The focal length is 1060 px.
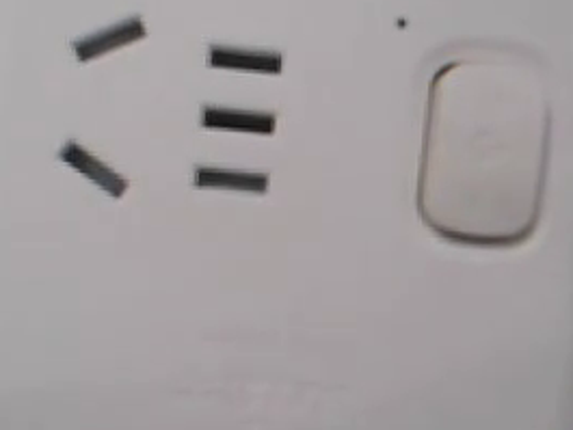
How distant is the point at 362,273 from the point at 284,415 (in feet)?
0.05

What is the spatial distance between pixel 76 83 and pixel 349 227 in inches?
1.21

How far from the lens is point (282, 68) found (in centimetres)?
10.7

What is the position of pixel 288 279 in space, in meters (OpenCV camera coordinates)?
(0.000, 0.006, 0.106)

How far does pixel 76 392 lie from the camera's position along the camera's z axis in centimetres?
10.4

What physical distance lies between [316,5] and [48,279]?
38 millimetres

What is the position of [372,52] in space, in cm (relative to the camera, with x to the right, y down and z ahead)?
(0.9, -1.6, 10.7)

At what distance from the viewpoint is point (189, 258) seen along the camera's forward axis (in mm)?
105

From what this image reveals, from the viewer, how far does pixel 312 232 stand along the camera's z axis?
106 millimetres

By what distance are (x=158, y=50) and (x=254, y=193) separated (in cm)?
1.7

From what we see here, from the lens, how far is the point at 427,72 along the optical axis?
0.11 meters

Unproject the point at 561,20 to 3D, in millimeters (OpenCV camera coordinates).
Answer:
(28, -20, 109)

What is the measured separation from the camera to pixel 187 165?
0.11 m

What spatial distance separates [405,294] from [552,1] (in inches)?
1.31

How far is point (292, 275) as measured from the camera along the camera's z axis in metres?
0.11

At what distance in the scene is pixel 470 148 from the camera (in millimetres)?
107

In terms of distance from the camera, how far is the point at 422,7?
10.8cm
